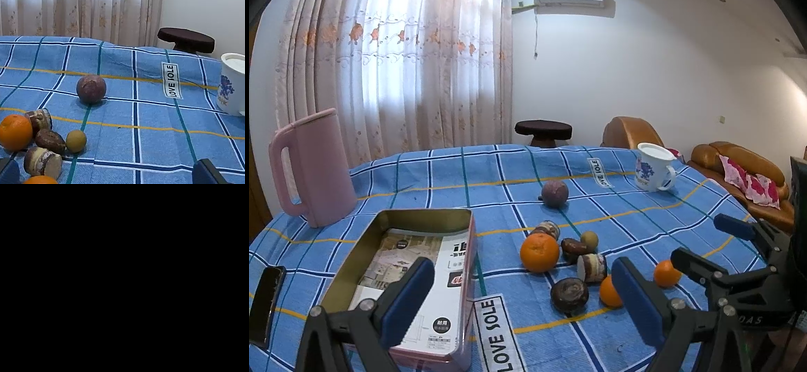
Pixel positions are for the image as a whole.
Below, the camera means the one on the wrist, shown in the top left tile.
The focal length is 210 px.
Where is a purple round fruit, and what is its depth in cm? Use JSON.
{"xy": [91, 89], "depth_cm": 33.8}
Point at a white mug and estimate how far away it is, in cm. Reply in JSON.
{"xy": [239, 85], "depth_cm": 31.0}
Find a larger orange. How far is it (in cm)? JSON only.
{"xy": [14, 131], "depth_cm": 23.4}
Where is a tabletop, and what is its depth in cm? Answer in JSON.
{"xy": [171, 148], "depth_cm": 26.1}
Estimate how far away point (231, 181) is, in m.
0.207
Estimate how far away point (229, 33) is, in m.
2.030
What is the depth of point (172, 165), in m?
0.234
